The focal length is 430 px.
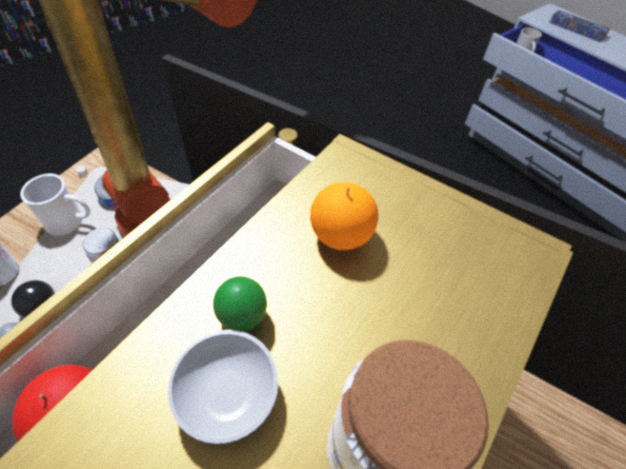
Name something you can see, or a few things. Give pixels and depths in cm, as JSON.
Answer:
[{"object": "mug", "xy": [56, 209], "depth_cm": 78.6}, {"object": "bowl", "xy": [222, 386], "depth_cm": 34.6}]

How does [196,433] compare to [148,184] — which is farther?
[148,184]

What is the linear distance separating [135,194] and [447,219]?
0.53m

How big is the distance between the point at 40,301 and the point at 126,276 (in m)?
0.35

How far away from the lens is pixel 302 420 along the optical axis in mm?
339

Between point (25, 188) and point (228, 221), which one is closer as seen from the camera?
point (228, 221)

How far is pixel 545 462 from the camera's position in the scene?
0.65m

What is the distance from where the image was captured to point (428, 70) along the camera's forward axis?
8.395ft

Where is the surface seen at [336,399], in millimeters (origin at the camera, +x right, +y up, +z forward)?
(18, -130, 350)

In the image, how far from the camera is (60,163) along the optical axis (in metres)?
1.98

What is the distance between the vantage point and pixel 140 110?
7.341 feet

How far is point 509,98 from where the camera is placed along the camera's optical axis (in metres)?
1.86

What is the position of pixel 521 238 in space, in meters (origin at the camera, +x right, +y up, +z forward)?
(0.213, -0.003, 0.454)

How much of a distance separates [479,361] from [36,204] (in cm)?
76.7

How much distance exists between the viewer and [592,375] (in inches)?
40.27

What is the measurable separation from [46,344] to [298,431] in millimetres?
259

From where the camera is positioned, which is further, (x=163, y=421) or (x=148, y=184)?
(x=148, y=184)

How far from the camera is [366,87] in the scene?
8.005ft
